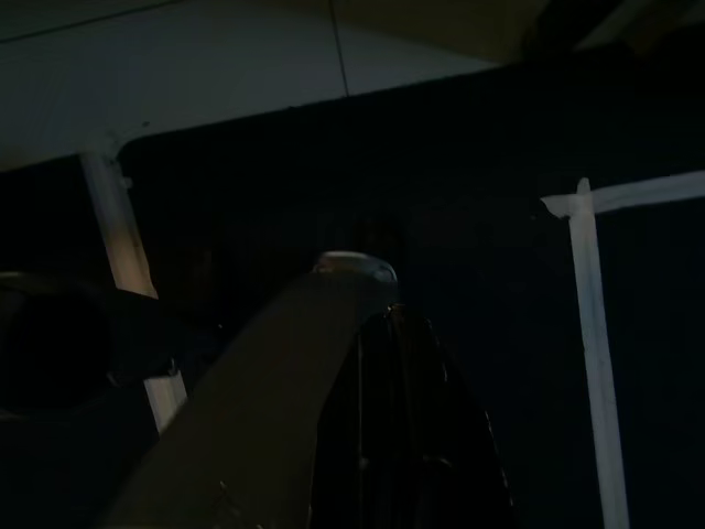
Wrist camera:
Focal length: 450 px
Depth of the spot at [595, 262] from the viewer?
Around 61.8 cm.
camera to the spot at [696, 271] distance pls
Around 60.5 cm.
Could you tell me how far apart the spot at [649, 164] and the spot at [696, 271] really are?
Around 16.0 cm.
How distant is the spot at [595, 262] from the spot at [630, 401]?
Around 21.4 cm.
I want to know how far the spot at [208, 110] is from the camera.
Around 63.9 cm.
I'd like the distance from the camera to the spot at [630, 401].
Around 64.1 cm.
